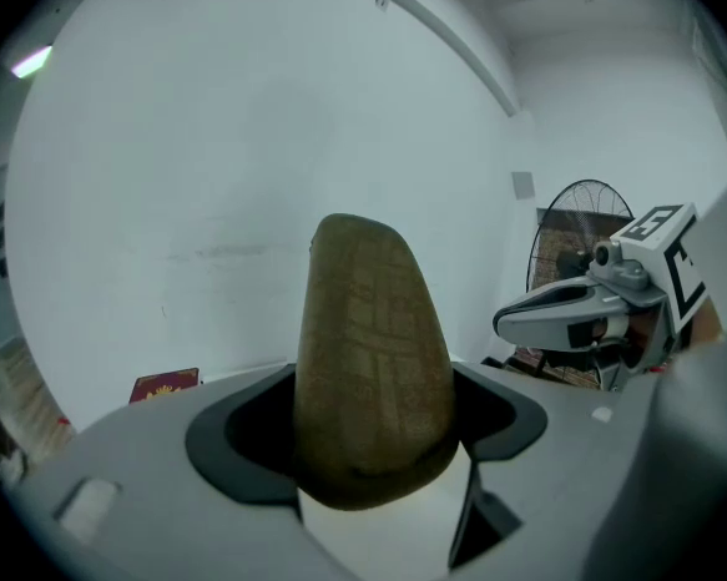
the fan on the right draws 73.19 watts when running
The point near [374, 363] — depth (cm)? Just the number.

8.2

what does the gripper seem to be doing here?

holding up a brown, patterned object

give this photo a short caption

gripper holding a brownish object by a white wall

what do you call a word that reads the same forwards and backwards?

a palindrome

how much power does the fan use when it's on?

73.19 watts

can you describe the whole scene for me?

a fisheye view looks past a grey gripper with dark jaws that has a brown, faintly patterned object between them. behind it is a big plain white wall, with a small dark red booklet with gold markings low on the left. on the right there's a round black fan and another grey gripper with a black and white marker on it.

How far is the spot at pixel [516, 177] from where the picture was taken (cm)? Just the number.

90.0

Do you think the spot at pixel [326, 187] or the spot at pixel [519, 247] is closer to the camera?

spot at pixel [326, 187]

